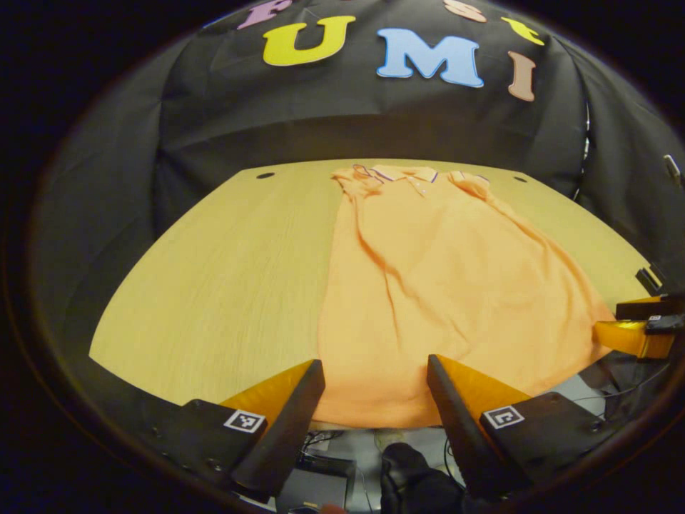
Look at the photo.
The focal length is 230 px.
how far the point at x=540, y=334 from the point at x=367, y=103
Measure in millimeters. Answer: 811 mm
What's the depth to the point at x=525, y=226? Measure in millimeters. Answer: 301 mm
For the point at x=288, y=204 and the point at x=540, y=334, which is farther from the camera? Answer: the point at x=288, y=204
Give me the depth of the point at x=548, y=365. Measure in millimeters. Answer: 119 mm
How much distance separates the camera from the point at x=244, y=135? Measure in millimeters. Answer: 667 mm
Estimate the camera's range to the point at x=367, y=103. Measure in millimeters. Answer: 594 mm
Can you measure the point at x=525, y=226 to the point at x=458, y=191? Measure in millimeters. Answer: 192 mm
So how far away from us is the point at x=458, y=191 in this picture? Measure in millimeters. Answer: 450 mm
